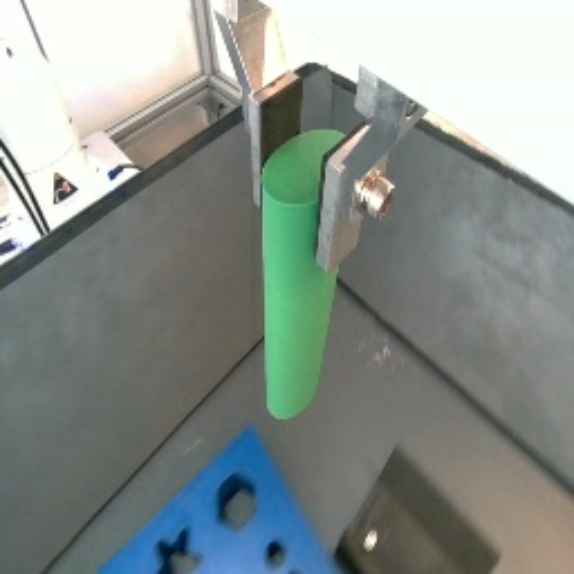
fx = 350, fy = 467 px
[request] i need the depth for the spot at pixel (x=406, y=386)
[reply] 46.5 cm
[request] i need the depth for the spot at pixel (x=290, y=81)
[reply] 13.5 cm
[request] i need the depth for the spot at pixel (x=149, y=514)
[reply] 39.7 cm
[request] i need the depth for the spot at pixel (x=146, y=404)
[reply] 42.2 cm
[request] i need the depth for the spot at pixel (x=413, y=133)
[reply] 49.8 cm
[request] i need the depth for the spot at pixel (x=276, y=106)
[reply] 13.4 cm
